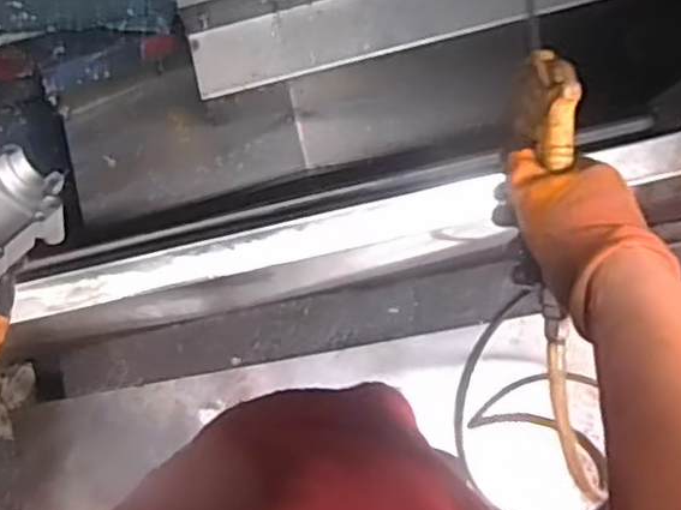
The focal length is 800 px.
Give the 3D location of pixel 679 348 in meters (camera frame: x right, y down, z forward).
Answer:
(0.175, 0.052, 0.469)

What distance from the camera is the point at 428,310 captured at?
1.54m

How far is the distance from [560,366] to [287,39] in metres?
0.53

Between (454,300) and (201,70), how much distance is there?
0.75 m

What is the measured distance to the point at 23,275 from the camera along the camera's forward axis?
0.89 meters

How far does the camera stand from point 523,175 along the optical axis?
1.930ft

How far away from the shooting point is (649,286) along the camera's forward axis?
0.50m

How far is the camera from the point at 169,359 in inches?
58.15

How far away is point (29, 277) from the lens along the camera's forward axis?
903 millimetres

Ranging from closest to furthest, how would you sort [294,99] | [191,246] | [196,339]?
[191,246]
[294,99]
[196,339]

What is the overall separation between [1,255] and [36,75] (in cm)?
60.7

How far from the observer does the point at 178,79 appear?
112.5 centimetres

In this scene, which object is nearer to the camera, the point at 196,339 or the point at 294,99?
the point at 294,99

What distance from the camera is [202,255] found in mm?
881

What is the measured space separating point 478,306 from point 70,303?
84.6cm

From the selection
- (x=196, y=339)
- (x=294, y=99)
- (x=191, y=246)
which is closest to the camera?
(x=191, y=246)

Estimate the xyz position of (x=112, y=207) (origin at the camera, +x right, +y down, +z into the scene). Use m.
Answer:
(-0.347, -0.074, 1.178)

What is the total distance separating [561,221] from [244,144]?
640 mm

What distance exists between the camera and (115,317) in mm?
1473

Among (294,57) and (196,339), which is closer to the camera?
(294,57)

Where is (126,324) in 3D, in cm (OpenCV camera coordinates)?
(-40.9, 13.2, 147.3)

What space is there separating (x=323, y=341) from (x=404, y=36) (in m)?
0.70
